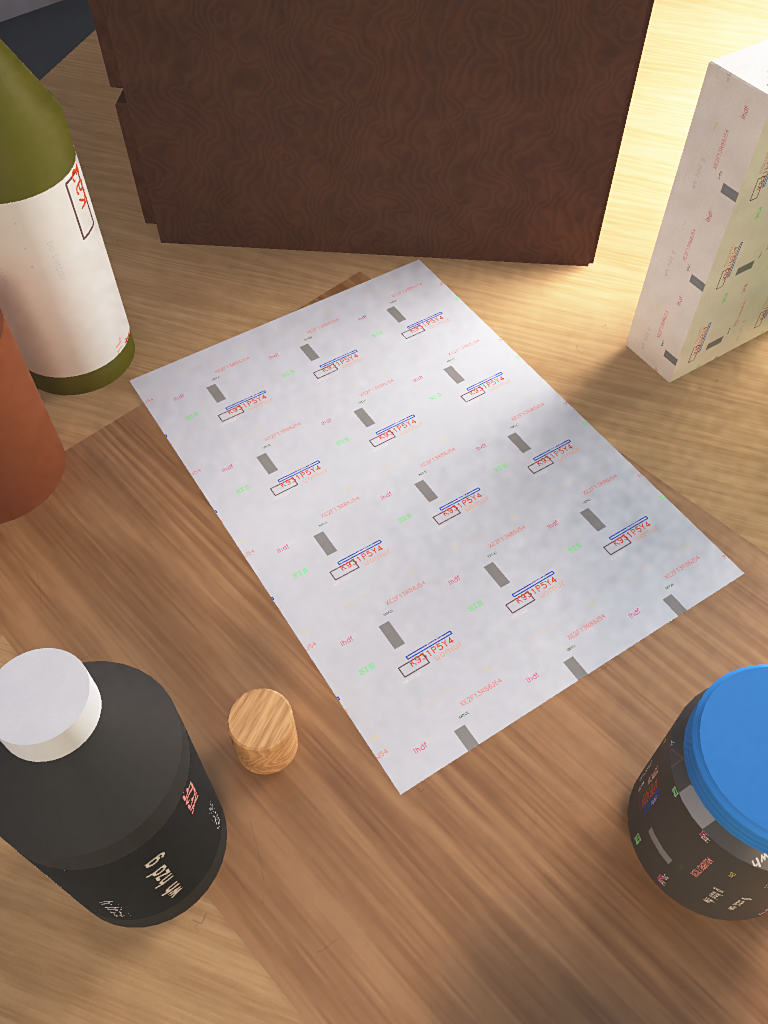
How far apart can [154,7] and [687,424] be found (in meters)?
0.376

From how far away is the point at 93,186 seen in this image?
2.135 feet

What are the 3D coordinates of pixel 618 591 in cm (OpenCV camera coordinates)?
(11.8, 4.0, 44.7)

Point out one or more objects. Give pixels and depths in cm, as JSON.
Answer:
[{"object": "cylinder", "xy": [263, 731], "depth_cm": 37.3}]

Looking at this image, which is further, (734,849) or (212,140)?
(212,140)

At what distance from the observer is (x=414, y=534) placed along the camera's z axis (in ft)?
1.535

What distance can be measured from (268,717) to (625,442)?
26.0 cm

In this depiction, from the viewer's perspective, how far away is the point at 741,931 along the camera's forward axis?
355mm

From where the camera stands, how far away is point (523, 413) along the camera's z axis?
0.518m

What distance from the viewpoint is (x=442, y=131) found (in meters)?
0.528

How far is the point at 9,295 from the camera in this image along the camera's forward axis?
468mm

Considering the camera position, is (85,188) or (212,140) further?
(212,140)

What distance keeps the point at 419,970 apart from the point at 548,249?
43.8 centimetres

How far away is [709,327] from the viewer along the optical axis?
510mm

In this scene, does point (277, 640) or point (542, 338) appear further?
point (542, 338)

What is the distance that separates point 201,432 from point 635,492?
246mm

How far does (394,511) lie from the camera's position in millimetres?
477

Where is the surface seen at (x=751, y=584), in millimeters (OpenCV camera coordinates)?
(186, 37, 450)
